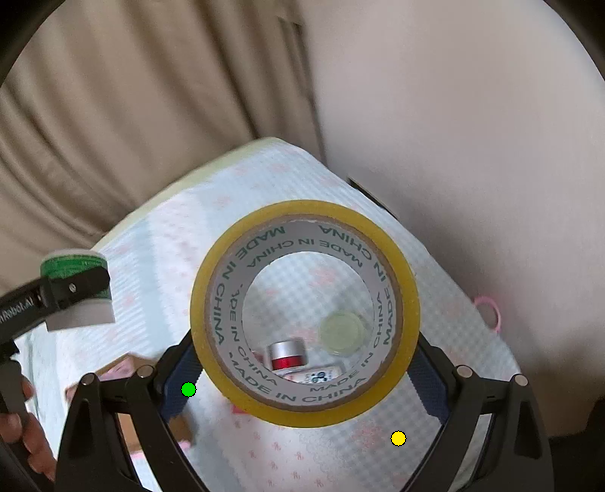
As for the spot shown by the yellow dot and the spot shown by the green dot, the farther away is the spot shown by the yellow dot.
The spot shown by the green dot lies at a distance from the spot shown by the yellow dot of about 0.30 m.
